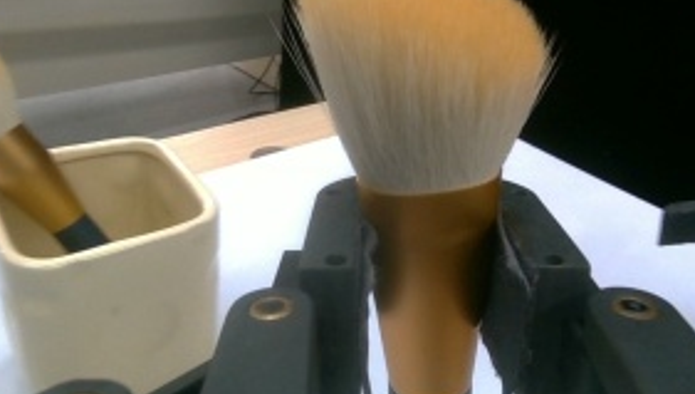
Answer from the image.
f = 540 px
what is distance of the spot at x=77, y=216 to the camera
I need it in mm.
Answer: About 235 millimeters.
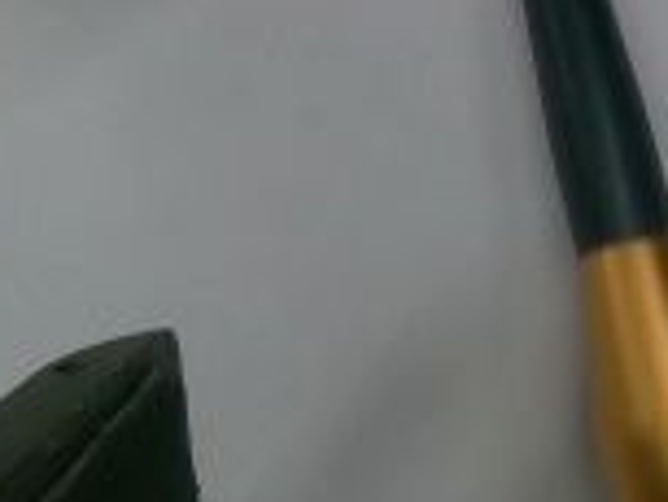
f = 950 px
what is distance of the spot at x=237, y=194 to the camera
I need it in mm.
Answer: About 167 millimeters.
